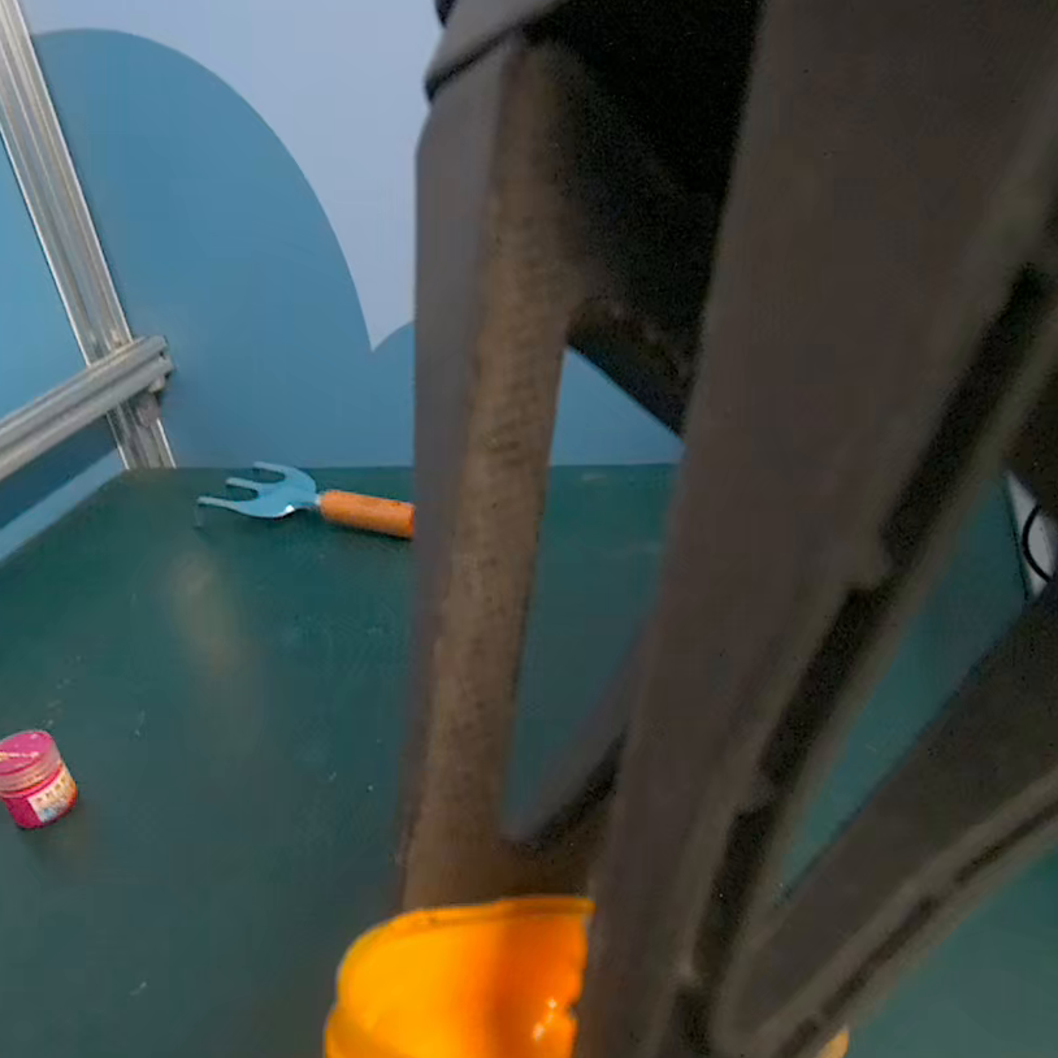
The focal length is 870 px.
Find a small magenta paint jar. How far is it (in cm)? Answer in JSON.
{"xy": [31, 781], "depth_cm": 41.5}
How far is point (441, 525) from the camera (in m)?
0.085
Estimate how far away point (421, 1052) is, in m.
0.079
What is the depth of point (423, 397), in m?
0.086
